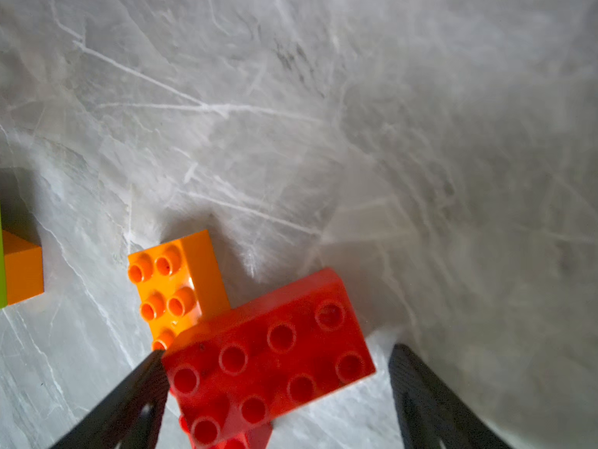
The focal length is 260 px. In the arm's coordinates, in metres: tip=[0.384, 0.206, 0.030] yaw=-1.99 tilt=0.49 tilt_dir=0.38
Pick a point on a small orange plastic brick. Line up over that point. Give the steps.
Small orange plastic brick: pixel (174, 274)
Going straight down, the gripper lands at: (273, 364)
Gap right in the picture ≈ -0.044 m
Gap up in the picture ≈ 0.027 m
Picture right, in the arm's axes = (cos(yaw), sin(yaw)) = (cos(-1.99), sin(-1.99)) = (-0.407, -0.913)
Picture up, in the arm's axes = (-sin(yaw), cos(yaw)) = (0.913, -0.407)
Move = gap right * picture right + gap up * picture up = -0.044 * (-0.407, -0.913) + 0.027 * (0.913, -0.407) = (0.043, 0.029) m
Target = tip + move = (0.384, 0.206) + (0.043, 0.029) = (0.427, 0.235) m
Distance to move = sqrt(0.043^2 + 0.029^2) = 0.052 m
Lined up already (within 0.02 m)? 0.052 >= 0.02, so no
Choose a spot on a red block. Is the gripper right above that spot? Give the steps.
Red block: pixel (279, 351)
Going straight down, the gripper lands at: (273, 364)
Gap right in the picture ≈ 0.006 m
Gap up in the picture ≈ 0.014 m
Picture right, in the arm's axes = (cos(yaw), sin(yaw)) = (cos(-1.99), sin(-1.99)) = (-0.407, -0.913)
Picture up, in the arm's axes = (-sin(yaw), cos(yaw)) = (0.913, -0.407)
Move = gap right * picture right + gap up * picture up = 0.006 * (-0.407, -0.913) + 0.014 * (0.913, -0.407) = (0.010, -0.011) m
Target = tip + move = (0.384, 0.206) + (0.010, -0.011) = (0.394, 0.195) m
Distance to move = sqrt(0.010^2 + (-0.011)^2) = 0.015 m
Lined up (within 0.02 m)? 0.015 < 0.02, so yes
